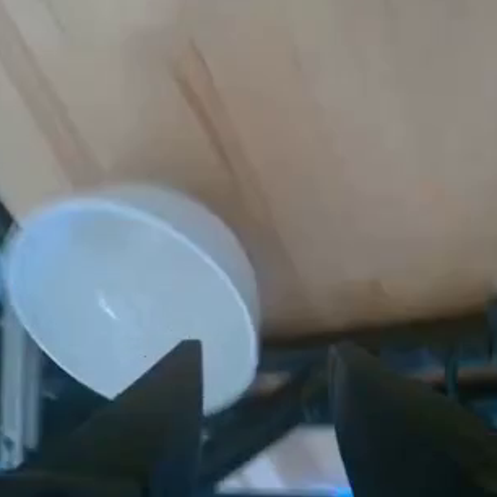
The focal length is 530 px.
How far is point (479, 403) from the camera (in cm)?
30.6
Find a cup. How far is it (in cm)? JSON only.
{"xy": [119, 294], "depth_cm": 34.0}
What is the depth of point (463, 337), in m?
0.290
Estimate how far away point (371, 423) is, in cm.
8.4
